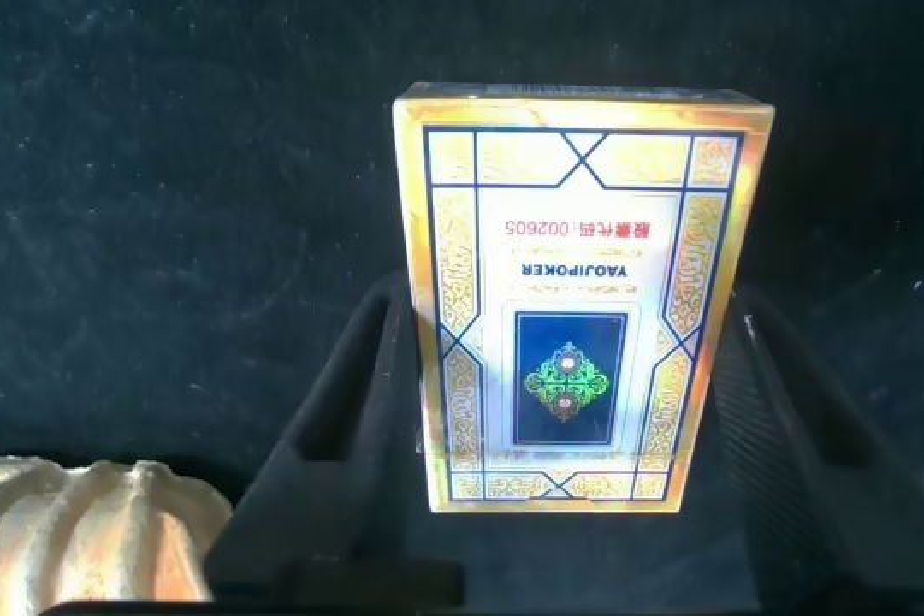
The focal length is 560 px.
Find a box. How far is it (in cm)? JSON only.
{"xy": [577, 187], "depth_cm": 10.2}
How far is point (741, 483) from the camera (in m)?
0.109
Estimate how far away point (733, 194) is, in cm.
10.2
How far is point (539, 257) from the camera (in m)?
0.109
